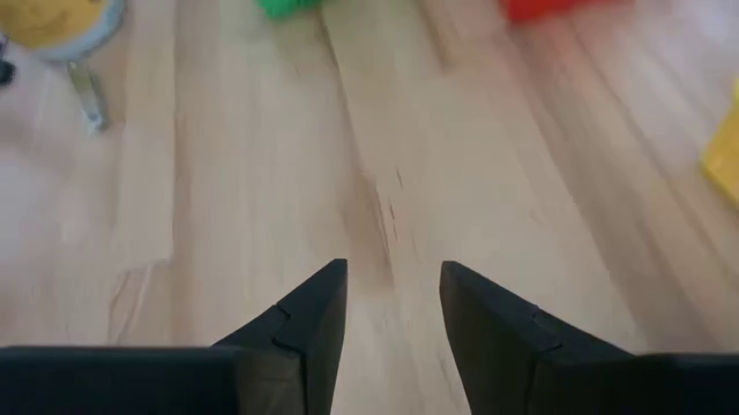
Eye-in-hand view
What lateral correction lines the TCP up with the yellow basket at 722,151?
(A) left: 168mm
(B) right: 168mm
(B) right: 168mm
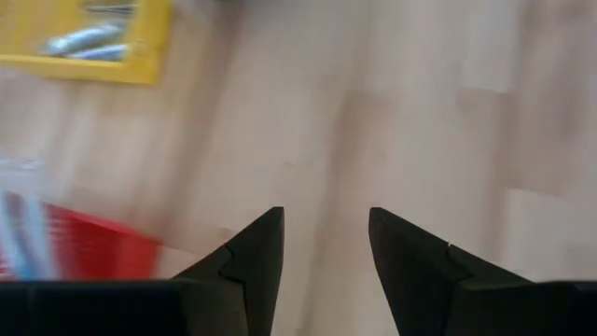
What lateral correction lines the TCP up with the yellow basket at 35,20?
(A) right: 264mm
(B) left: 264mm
(B) left: 264mm
